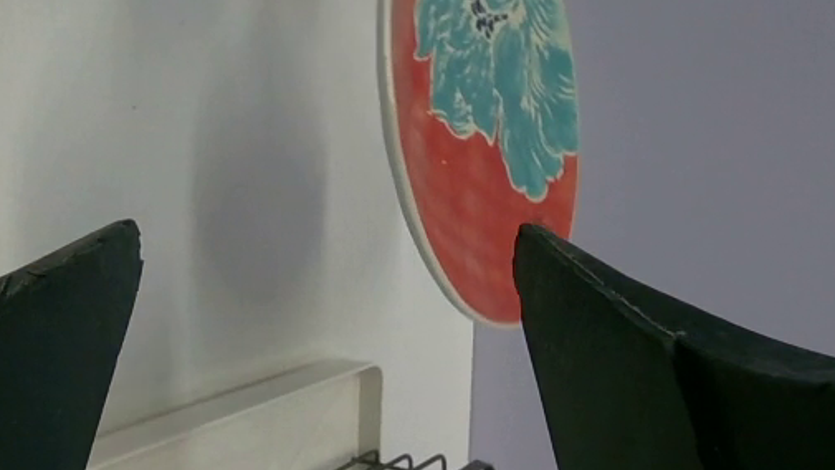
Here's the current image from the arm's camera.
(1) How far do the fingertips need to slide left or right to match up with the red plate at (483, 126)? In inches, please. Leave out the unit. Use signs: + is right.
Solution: 2.7
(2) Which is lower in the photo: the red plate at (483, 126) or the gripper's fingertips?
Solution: the gripper's fingertips
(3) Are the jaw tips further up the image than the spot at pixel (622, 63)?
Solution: no
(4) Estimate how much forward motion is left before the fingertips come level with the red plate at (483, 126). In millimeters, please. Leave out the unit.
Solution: 123
